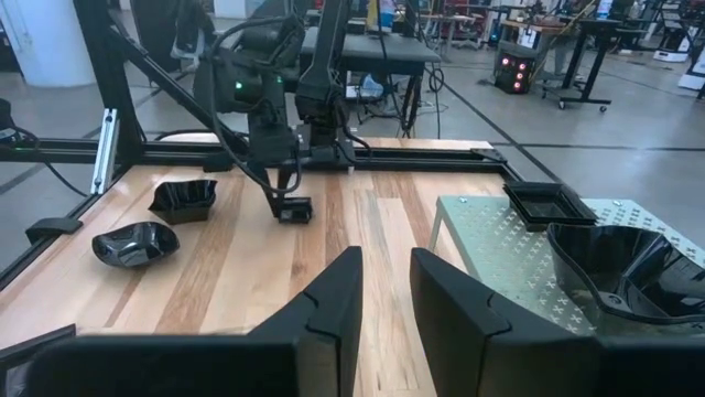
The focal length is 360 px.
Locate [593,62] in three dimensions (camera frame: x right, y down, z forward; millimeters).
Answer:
(3167, -1842, 4643)

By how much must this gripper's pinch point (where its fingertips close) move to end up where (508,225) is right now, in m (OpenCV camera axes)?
(0.132, 0.002, 0.216)

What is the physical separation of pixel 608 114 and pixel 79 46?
5687 mm

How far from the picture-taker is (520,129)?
136.73 inches

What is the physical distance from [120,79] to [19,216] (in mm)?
1813

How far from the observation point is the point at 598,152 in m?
3.08

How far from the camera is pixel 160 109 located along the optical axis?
3.22 meters

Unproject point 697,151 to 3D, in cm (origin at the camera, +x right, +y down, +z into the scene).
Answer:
(314.5, -46.5, 322.0)

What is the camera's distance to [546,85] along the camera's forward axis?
4601 millimetres

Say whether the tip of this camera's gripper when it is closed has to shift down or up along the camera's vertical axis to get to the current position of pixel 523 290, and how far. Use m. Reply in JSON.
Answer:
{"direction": "down", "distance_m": 0.045}

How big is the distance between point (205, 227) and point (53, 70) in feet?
13.85

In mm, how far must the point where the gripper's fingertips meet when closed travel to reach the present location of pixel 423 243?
426

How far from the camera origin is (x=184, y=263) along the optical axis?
0.46 m

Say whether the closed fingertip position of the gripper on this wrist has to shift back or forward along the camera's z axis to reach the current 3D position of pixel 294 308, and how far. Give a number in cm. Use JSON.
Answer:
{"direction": "back", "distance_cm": 4.2}

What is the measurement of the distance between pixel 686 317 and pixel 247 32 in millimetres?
515

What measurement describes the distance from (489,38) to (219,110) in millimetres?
6004

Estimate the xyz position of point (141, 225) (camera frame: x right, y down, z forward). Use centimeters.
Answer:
(-28.2, 3.1, 47.5)

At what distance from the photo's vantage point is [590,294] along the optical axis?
0.718 ft

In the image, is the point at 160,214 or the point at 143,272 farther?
the point at 160,214

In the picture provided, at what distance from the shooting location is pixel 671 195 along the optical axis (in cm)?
247.1

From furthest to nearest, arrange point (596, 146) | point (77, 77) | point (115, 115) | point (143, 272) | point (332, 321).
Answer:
point (77, 77)
point (596, 146)
point (115, 115)
point (143, 272)
point (332, 321)

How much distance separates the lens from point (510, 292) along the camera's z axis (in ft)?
0.83

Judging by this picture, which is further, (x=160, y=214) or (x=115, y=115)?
(x=115, y=115)

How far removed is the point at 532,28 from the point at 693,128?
2.04 meters

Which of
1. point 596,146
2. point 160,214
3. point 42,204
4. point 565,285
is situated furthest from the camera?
point 596,146

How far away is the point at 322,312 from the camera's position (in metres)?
0.07

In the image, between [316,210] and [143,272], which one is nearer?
[143,272]
